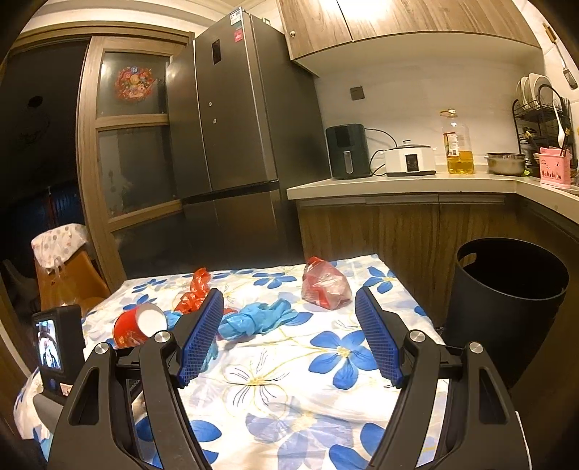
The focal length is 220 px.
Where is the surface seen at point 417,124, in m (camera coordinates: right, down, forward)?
(0.755, -0.657, 1.027)

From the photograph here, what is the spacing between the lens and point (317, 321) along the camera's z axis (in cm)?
31.0

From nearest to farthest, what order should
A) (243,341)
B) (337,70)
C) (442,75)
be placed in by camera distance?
1. (243,341)
2. (442,75)
3. (337,70)

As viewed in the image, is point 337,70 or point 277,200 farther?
point 337,70

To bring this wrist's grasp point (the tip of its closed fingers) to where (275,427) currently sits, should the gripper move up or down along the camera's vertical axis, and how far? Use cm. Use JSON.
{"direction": "down", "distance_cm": 14.5}

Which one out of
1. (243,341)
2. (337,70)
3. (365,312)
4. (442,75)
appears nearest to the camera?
(365,312)

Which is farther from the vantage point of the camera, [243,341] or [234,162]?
[234,162]

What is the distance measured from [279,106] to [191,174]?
598 mm

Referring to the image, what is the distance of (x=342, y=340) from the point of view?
266 millimetres

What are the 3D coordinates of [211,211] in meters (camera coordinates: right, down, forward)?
(-0.398, -0.130, 1.117)

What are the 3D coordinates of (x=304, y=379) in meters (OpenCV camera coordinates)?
(0.018, 0.156, 0.209)

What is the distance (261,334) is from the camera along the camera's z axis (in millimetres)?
295

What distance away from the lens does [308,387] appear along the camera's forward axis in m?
0.20

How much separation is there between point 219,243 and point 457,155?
1313mm

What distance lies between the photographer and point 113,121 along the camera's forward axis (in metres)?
0.85

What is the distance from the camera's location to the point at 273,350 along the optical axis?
0.26 m

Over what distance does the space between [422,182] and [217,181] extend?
2.927ft

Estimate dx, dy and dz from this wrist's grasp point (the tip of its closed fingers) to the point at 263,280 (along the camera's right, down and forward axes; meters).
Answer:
(-0.053, 0.057, 0.345)

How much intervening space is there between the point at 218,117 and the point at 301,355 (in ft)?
3.35

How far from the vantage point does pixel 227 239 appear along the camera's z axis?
1.12 metres

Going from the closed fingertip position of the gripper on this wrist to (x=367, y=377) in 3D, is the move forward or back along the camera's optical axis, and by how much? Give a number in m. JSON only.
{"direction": "forward", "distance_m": 0.069}

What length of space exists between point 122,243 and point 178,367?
1.28m

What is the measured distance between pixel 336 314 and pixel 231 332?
6.34 inches

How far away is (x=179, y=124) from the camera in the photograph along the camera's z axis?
1072 millimetres

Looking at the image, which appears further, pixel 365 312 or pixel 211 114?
pixel 211 114

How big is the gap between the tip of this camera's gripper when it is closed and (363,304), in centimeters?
4.4

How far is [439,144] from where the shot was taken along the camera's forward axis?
0.99 metres
